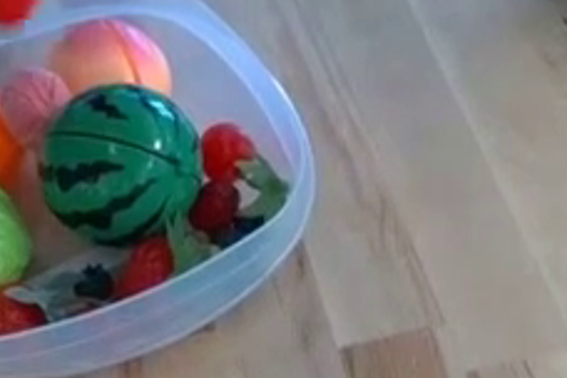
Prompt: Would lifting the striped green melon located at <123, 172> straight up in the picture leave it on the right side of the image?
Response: No.

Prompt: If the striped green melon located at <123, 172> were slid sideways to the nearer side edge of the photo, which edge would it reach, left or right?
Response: Left.

